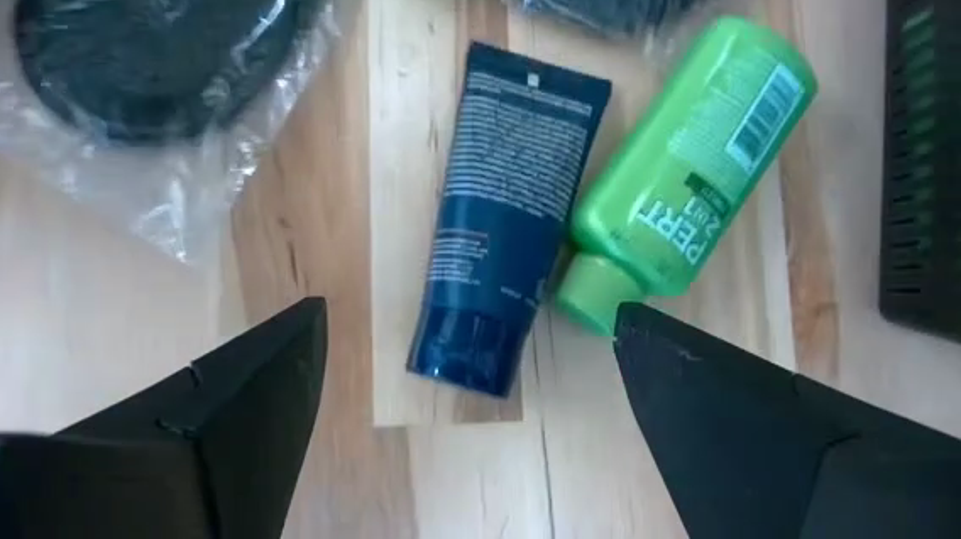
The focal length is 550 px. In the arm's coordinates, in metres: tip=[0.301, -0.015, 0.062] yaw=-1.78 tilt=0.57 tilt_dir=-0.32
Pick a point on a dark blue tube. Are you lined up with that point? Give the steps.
Dark blue tube: at (496, 235)
Spot straight below the gripper: (456, 340)
Error right in the picture: about 0.011 m
Error up in the picture: about 0.027 m
Picture right, in the arm's axes = (cos(yaw), sin(yaw)) = (cos(-1.78), sin(-1.78)) = (-0.208, -0.978)
Picture up, in the arm's axes = (-sin(yaw), cos(yaw)) = (0.978, -0.208)
Move = error right * picture right + error up * picture up = 0.011 * (-0.208, -0.978) + 0.027 * (0.978, -0.208) = (0.024, -0.016) m
Goal = tip + move = (0.301, -0.015) + (0.024, -0.016) = (0.325, -0.031) m
Distance to move = sqrt(0.024^2 + (-0.016)^2) = 0.029 m
Lined up (within 0.02 m)? 0.029 >= 0.02, so no
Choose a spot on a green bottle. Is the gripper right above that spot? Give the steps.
Green bottle: at (691, 168)
Spot straight below the gripper: (456, 340)
Error right in the picture: about 0.063 m
Error up in the picture: about 0.045 m
Picture right, in the arm's axes = (cos(yaw), sin(yaw)) = (cos(-1.78), sin(-1.78)) = (-0.208, -0.978)
Picture up, in the arm's axes = (-sin(yaw), cos(yaw)) = (0.978, -0.208)
Move = error right * picture right + error up * picture up = 0.063 * (-0.208, -0.978) + 0.045 * (0.978, -0.208) = (0.031, -0.071) m
Goal = tip + move = (0.301, -0.015) + (0.031, -0.071) = (0.332, -0.086) m
Distance to move = sqrt(0.031^2 + (-0.071)^2) = 0.077 m
Lined up (within 0.02 m)? 0.077 >= 0.02, so no
